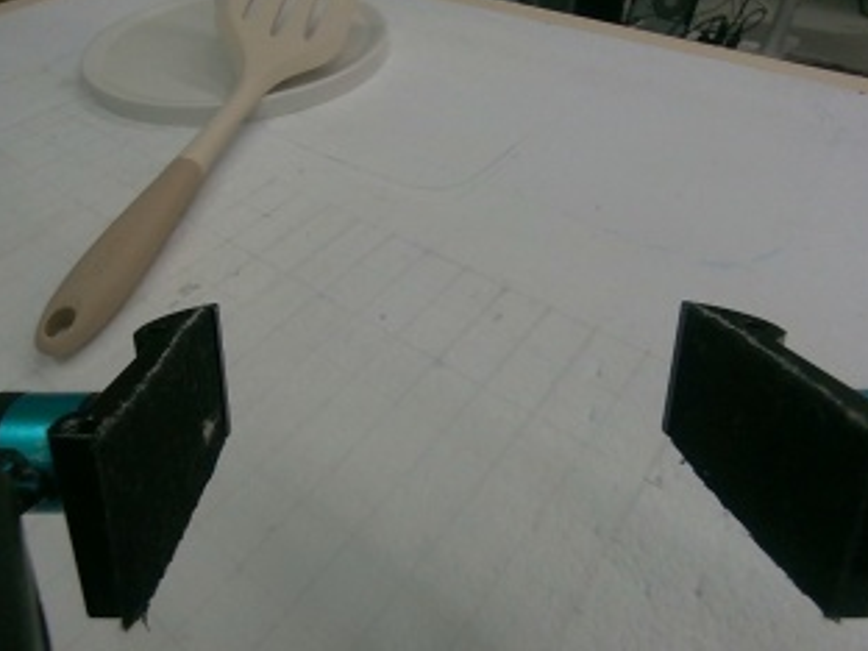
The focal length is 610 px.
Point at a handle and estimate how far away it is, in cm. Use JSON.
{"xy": [95, 290], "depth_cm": 23.4}
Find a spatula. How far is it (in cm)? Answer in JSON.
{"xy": [282, 20], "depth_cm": 35.9}
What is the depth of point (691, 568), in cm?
16.4
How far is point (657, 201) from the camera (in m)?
0.28
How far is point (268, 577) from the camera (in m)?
0.17
